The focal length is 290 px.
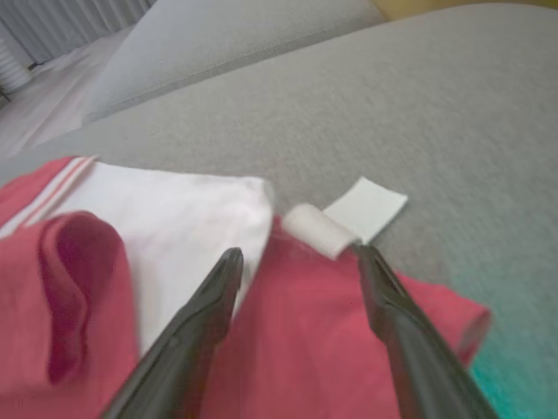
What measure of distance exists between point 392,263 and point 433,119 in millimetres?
95

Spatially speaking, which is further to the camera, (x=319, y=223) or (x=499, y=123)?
(x=499, y=123)

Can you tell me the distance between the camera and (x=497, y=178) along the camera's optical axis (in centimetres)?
11.9

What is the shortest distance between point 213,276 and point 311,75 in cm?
19.4

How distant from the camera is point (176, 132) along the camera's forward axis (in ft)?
0.72

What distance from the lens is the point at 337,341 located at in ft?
0.29

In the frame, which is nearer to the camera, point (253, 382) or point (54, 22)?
point (253, 382)

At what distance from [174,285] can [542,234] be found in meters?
0.14

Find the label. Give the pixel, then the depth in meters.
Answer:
(369, 206), 0.125 meters

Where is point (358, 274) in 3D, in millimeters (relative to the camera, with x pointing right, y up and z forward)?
(30, -24, 104)

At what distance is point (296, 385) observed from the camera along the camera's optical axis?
84 millimetres

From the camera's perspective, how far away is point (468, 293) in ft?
0.30

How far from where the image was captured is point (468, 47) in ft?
0.68

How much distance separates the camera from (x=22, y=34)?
9.771ft

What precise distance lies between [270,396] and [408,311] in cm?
5.0

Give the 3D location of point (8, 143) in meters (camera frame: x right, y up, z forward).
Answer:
(-1.503, 0.366, 1.656)

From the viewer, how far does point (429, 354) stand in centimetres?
6.1

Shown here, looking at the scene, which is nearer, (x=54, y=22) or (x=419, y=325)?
(x=419, y=325)
